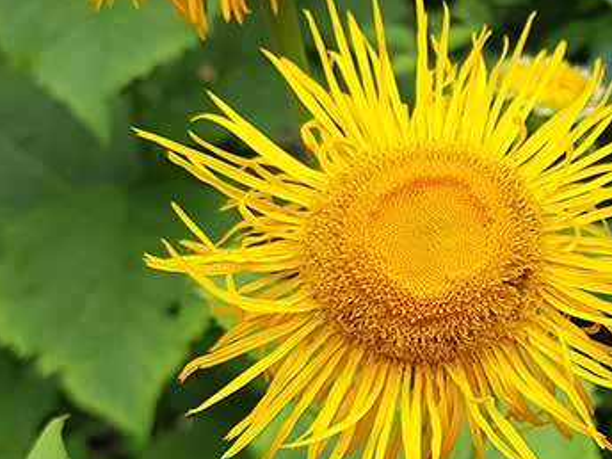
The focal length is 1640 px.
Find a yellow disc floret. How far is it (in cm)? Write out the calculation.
Location: (424, 253)
Edge pixels: (305, 258), (538, 249)
Apparent size = sqrt((538 - 305)**2 + (258 - 249)**2) = 233 px
True size ~ 3.4 cm
Distance = focal length * true size / apparent size = 1640 * 3.4 / 233 = 23.9 cm
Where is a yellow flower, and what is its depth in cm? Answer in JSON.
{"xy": [424, 258], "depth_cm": 23.8}
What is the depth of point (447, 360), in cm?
23.1
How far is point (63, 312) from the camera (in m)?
0.395
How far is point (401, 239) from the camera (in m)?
0.239
